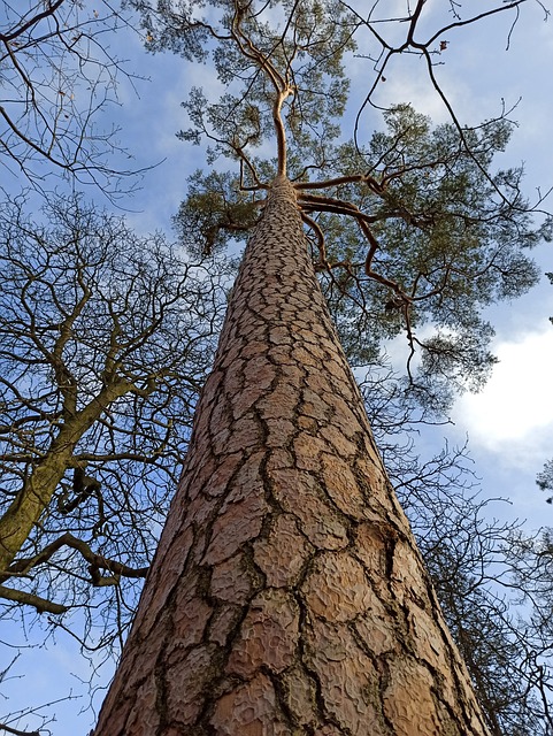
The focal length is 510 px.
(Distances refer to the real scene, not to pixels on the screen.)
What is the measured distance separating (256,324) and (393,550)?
118 cm

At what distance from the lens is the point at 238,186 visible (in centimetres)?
815

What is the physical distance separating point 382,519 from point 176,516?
19.2 inches

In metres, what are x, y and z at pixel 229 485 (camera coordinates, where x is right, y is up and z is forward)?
(-0.11, -0.26, 1.14)

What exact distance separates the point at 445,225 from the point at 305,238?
3.43 m

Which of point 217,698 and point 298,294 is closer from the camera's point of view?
point 217,698

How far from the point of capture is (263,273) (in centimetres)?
270

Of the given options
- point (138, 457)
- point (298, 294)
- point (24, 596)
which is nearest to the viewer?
point (298, 294)

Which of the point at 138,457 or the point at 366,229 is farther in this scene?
the point at 366,229

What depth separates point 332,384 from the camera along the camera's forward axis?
1.62 meters

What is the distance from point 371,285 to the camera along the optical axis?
7.61 m

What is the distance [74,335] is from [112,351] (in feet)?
1.42

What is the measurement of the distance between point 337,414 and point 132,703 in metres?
0.85

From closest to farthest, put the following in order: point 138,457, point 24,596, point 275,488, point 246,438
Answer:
point 275,488
point 246,438
point 24,596
point 138,457

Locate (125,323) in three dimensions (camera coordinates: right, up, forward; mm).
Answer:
(-1631, 479, 5516)

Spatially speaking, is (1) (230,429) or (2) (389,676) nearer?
(2) (389,676)

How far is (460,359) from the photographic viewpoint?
7.02 meters

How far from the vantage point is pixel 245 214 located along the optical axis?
737 cm

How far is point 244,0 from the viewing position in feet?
22.9

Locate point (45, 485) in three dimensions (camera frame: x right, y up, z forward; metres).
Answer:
(-1.70, -0.87, 3.76)

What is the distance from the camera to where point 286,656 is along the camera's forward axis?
2.40 feet

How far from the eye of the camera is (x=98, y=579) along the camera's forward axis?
372 centimetres

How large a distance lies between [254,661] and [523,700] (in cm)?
272
